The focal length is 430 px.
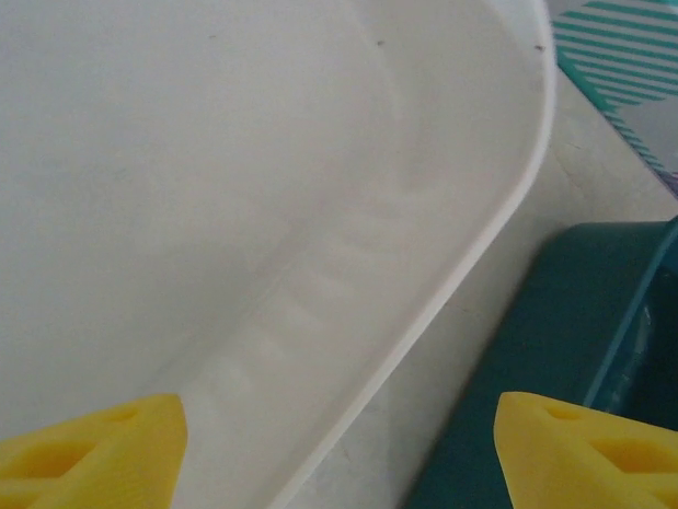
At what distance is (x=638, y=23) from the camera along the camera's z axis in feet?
0.688

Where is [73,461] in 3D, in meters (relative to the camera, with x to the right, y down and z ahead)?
(-0.044, 0.034, 0.070)

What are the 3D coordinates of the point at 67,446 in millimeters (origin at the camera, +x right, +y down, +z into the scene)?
(-45, 31, 70)

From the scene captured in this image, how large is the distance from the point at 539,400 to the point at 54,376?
0.144 m

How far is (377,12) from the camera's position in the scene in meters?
0.165

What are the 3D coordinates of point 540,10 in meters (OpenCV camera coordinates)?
(0.062, -0.076, 0.132)

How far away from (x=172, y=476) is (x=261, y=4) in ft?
0.499

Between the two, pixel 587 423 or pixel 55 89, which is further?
pixel 55 89

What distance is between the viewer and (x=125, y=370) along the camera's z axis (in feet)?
0.490

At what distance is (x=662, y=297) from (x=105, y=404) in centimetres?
33.3

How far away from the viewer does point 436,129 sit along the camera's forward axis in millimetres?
179

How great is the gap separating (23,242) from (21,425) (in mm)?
59

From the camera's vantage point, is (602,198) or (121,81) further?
(602,198)

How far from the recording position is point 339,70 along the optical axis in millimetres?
171

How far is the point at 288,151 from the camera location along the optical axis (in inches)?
6.56

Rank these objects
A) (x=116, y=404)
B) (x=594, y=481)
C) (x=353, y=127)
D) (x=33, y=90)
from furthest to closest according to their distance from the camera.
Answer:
1. (x=353, y=127)
2. (x=116, y=404)
3. (x=33, y=90)
4. (x=594, y=481)

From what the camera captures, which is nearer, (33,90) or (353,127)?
(33,90)

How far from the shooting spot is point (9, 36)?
0.401 feet

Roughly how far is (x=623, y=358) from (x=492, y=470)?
17.4cm

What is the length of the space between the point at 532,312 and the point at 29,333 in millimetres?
220

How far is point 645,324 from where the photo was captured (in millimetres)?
308

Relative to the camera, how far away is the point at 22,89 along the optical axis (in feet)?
0.411

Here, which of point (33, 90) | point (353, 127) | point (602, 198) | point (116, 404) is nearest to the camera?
point (33, 90)
